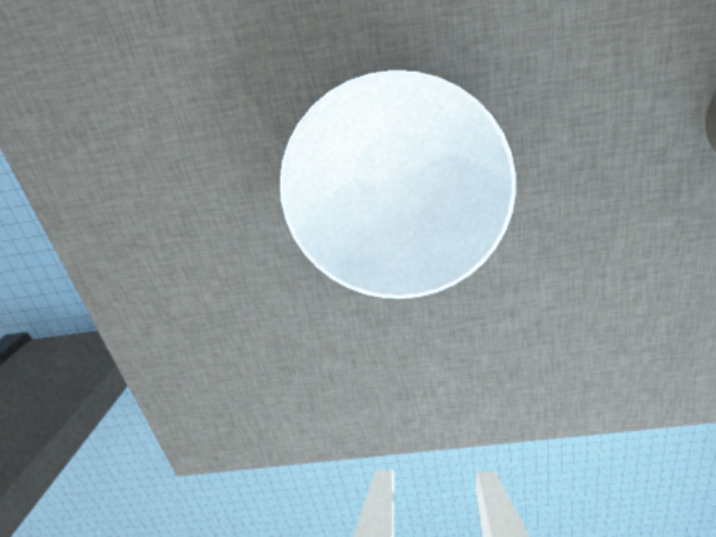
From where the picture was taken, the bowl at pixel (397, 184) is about 41.4 cm away.
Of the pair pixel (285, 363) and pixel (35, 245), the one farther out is pixel (35, 245).
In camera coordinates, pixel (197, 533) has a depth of 211.7 cm.
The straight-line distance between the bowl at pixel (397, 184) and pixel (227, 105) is 15.9 cm.
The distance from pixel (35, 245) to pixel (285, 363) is 135.0 cm.
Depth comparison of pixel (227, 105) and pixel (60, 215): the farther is pixel (60, 215).
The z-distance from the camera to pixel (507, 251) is 43.8 cm.
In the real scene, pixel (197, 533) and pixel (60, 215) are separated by 210.5 cm, point to point.
